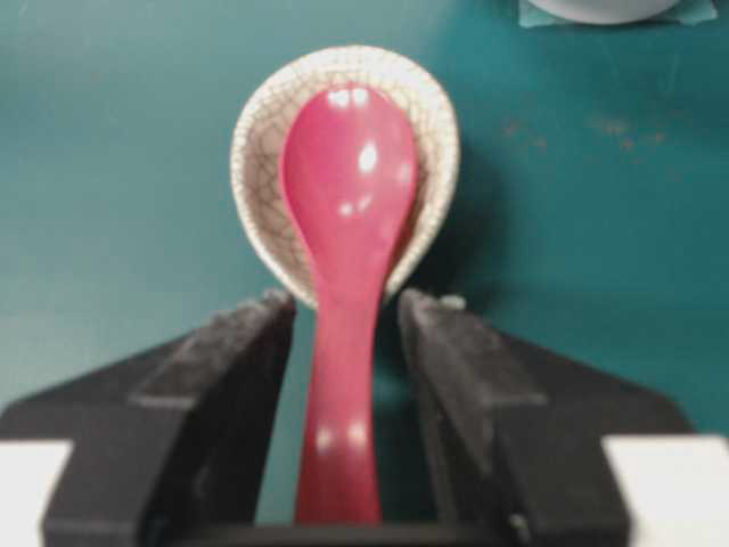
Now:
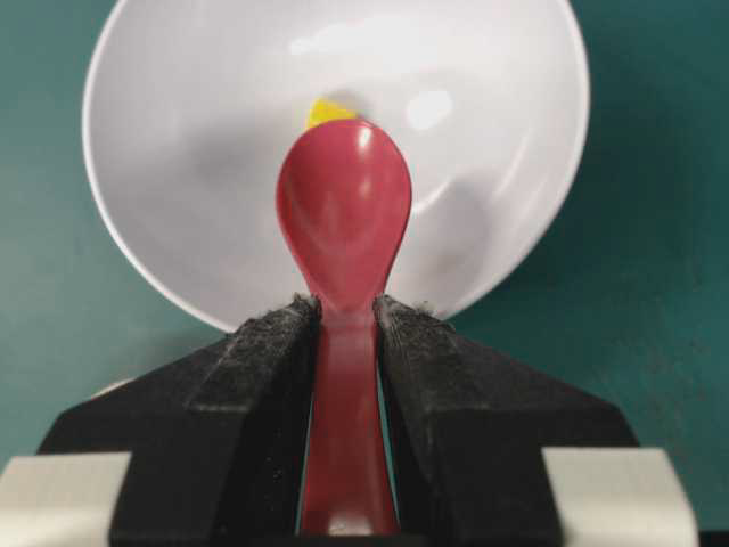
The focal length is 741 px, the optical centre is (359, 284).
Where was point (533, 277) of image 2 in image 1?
out of view
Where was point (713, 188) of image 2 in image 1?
out of view
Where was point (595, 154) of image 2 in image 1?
out of view
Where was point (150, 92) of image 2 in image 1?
out of view
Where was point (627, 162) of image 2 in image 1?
out of view
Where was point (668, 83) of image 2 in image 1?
out of view
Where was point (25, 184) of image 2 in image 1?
out of view
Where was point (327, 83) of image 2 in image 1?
out of view
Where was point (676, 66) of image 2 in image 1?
out of view
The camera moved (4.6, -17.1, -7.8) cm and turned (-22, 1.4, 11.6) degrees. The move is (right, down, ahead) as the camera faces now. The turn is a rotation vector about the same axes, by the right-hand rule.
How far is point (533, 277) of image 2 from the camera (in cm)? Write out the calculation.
Match in image 1: out of view, so can't triangulate
Estimated depth: about 26.9 cm
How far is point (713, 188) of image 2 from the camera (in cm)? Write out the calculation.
Match in image 1: out of view, so can't triangulate
Estimated depth: about 26.4 cm
